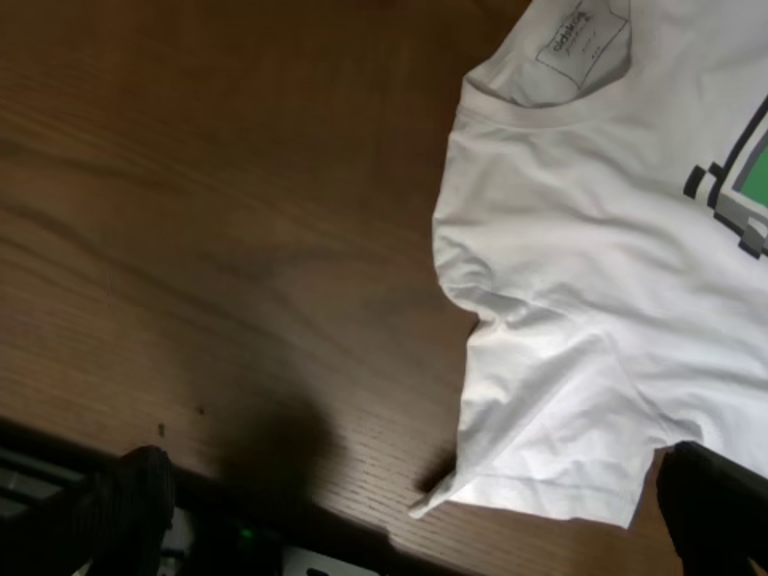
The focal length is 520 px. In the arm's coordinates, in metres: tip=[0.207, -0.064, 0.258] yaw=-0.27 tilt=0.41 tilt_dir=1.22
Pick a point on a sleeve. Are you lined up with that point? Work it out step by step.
Sleeve: pixel (544, 432)
Where the gripper would land: (402, 316)
Gap right in the picture ≈ 0.099 m
Gap up in the picture ≈ -0.080 m
Picture right, in the arm's axes = (cos(yaw), sin(yaw)) = (cos(-0.27), sin(-0.27)) = (0.964, -0.267)
Picture up, in the arm's axes = (-sin(yaw), cos(yaw)) = (0.267, 0.964)
Move = gap right × picture right + gap up × picture up = 0.099 × (0.964, -0.267) + (-0.080) × (0.267, 0.964) = (0.074, -0.104) m
Goal = tip + move = (0.207, -0.064) + (0.074, -0.104) = (0.281, -0.168) m
Distance to move = √(0.074² + (-0.104)²) = 0.128 m
Lined up (within 0.02 m)? 0.128 ≥ 0.02, so no
